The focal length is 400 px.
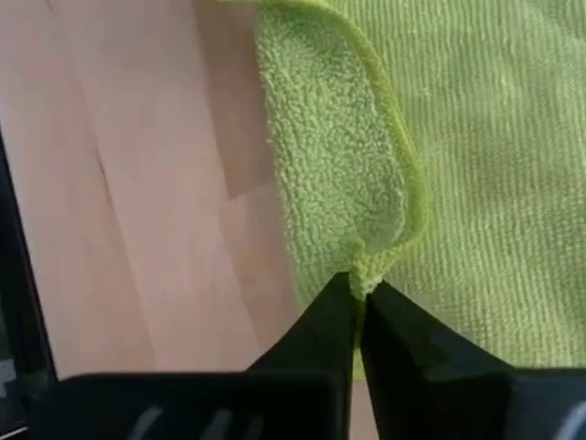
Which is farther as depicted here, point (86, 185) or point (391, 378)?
point (86, 185)

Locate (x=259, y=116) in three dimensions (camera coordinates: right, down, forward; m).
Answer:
(-0.012, -0.036, 0.141)

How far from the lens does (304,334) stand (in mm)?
70

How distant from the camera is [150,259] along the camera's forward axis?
0.501ft

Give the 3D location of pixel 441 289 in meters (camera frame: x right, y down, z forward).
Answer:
(0.043, 0.020, 0.112)

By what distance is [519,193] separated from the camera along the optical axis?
10.7 centimetres

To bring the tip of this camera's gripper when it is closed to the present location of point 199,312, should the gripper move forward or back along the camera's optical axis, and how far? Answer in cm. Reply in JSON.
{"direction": "forward", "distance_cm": 3.6}

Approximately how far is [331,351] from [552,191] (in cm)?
8.3

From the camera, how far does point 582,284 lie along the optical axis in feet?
0.328

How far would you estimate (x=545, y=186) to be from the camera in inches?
4.14

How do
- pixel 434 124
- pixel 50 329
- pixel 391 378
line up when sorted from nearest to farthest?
pixel 391 378 < pixel 434 124 < pixel 50 329

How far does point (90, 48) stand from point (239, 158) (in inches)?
3.46

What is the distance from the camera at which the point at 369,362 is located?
8.7 cm

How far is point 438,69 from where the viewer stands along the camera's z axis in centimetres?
11.8

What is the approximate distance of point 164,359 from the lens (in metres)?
0.148

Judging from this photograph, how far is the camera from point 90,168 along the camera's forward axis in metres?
0.166

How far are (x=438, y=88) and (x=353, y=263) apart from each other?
0.194ft

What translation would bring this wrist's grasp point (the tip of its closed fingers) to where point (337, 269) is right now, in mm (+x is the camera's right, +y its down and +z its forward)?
(-4, -3, 14)

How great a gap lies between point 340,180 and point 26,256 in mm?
141

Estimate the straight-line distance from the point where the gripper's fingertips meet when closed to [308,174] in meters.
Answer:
0.040

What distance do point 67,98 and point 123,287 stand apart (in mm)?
85

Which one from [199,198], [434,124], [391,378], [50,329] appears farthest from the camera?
[50,329]

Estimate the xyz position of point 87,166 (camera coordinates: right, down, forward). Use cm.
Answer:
(-8.4, -2.2, 16.7)

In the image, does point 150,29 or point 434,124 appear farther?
point 150,29

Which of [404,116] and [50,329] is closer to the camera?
[404,116]

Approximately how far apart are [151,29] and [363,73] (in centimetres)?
9.1

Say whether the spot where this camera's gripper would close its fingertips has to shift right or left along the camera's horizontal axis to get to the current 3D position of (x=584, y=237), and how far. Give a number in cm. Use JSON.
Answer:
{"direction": "right", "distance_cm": 6.0}
